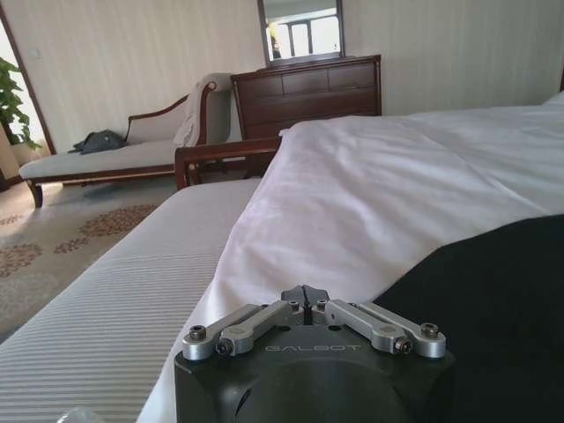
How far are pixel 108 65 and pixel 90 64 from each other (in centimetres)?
18.3

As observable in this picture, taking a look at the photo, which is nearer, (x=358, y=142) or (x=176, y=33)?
(x=358, y=142)

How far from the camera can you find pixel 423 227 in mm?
421

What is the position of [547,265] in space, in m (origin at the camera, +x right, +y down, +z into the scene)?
(0.240, 0.045, 0.313)

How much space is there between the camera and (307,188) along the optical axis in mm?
628

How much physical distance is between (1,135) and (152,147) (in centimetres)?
240.0

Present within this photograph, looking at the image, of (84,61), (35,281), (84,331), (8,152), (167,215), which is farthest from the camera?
(8,152)

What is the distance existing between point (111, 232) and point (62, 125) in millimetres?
1969

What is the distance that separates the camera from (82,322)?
0.624 m

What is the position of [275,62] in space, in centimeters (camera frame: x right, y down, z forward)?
(-7.4, -137.2, 307.6)

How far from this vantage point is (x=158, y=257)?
0.827 meters

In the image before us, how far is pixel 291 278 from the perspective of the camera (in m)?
0.354

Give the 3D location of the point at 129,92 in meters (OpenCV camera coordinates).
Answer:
(-1.488, -1.190, 3.323)

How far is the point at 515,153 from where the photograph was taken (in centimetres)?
65.9

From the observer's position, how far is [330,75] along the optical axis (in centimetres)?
267.4

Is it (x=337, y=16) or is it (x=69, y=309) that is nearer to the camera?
(x=69, y=309)

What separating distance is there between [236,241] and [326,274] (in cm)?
19.4

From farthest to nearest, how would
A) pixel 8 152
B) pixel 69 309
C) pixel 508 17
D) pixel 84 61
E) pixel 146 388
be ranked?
pixel 8 152
pixel 84 61
pixel 508 17
pixel 69 309
pixel 146 388

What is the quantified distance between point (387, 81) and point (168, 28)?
200.6 cm

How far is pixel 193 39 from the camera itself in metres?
3.096

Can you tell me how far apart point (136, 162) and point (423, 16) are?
266.8 cm

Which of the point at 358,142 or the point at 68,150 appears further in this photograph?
the point at 68,150

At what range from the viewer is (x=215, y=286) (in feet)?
1.259
